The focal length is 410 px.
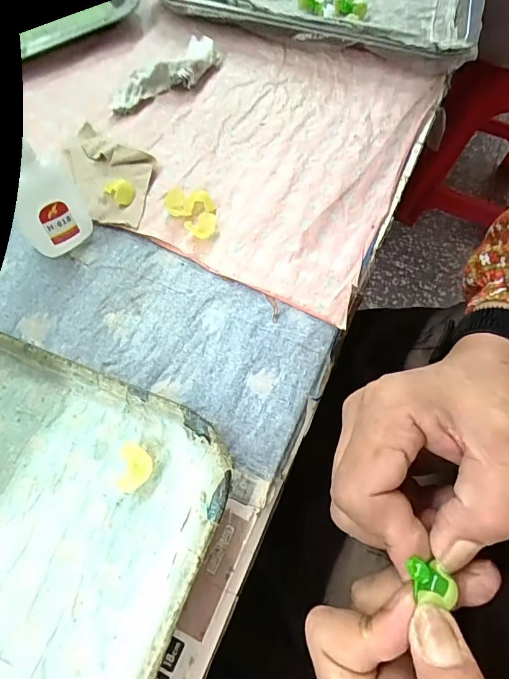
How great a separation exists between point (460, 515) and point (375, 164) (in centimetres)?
27.6

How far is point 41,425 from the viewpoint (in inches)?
9.34

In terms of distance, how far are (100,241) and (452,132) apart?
0.783 m

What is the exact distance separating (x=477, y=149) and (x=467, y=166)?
52mm

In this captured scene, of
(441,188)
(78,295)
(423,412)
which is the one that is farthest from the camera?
(441,188)

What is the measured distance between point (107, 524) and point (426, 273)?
1.082 m

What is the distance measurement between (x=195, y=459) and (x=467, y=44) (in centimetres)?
40.6

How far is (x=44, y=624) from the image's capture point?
0.651 ft

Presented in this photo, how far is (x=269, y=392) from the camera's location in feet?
0.832

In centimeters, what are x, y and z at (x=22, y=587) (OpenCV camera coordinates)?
(-11.5, 12.3, 20.4)

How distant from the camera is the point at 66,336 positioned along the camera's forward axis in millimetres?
264

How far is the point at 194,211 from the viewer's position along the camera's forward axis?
30.8 cm

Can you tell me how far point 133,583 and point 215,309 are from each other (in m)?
0.162

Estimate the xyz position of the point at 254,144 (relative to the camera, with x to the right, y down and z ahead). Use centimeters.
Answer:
(0.0, -16.1, 34.0)

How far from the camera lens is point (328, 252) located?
30.6cm

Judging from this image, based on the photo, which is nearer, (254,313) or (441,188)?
(254,313)

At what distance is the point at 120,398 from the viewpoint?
23.1 cm

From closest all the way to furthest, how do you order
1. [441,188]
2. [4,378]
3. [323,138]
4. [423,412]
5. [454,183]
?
1. [423,412]
2. [4,378]
3. [323,138]
4. [441,188]
5. [454,183]

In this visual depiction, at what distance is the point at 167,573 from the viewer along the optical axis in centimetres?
20.5

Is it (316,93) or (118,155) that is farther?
(316,93)

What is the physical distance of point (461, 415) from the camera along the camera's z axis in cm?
18.1

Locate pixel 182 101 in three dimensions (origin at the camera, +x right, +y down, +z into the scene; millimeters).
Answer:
(-63, -208, 359)

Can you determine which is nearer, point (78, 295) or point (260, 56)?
point (78, 295)
